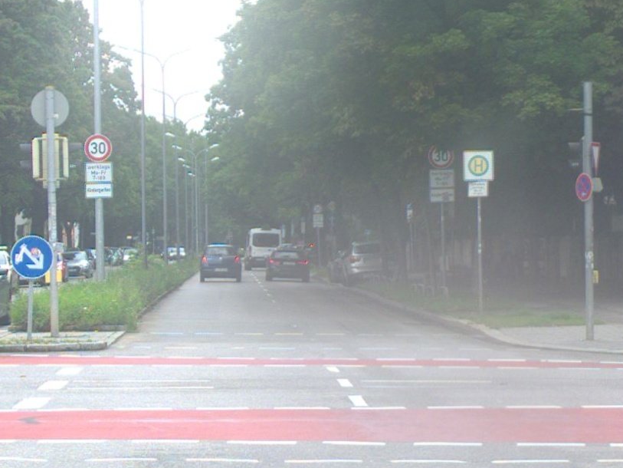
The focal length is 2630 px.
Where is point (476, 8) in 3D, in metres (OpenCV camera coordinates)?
(3.66, -4.98, 58.75)

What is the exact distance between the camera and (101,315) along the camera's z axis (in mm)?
44578

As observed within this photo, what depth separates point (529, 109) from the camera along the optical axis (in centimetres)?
5618

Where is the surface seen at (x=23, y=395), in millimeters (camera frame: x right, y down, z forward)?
(-2828, 1571, 25688)

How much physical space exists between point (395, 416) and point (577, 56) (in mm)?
31824

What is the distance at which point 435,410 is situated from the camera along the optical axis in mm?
23215

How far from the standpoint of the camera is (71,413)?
2306 centimetres

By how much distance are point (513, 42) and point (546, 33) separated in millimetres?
5866

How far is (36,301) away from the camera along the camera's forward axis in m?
44.5

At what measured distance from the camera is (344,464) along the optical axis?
58.9 feet

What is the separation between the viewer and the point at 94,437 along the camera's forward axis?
20.0 metres

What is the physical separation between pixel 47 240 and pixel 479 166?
26.2 metres

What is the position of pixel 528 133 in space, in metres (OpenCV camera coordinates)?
(4.82, -2.21, 58.57)

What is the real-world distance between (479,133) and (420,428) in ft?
135

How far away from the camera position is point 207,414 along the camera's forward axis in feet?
74.7

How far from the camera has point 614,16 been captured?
53.7 m
